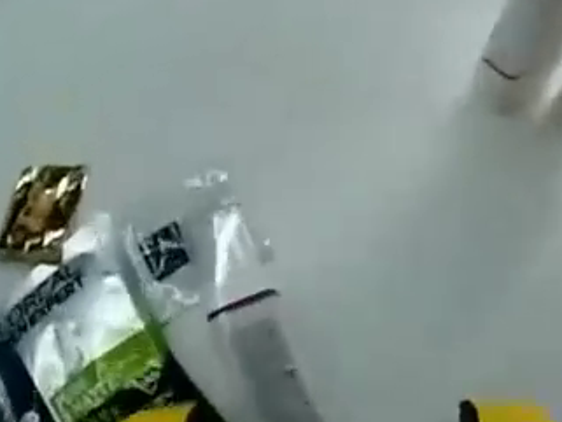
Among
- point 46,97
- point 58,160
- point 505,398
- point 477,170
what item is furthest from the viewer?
point 46,97

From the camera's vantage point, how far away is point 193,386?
0.141 m

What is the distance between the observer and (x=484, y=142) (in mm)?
195

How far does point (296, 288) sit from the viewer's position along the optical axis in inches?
6.34

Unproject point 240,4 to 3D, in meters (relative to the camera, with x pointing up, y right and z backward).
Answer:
(0.170, -0.037, -0.271)

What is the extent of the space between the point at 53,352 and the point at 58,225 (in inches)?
2.79

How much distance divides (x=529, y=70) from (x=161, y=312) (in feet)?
0.780

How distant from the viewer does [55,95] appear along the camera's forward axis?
237 millimetres

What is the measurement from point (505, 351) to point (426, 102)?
5.92 inches

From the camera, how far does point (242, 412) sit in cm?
13.7

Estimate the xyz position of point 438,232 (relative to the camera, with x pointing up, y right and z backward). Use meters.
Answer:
(-0.009, 0.077, -0.170)

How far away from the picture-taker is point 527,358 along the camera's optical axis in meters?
0.137

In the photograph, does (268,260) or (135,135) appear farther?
(135,135)

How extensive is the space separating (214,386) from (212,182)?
9.9 cm

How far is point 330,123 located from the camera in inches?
8.02

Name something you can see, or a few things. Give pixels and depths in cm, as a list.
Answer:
- white table [337, 167]: 18.9 cm

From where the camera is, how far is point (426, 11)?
0.263 meters

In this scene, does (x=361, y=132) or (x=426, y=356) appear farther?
(x=361, y=132)
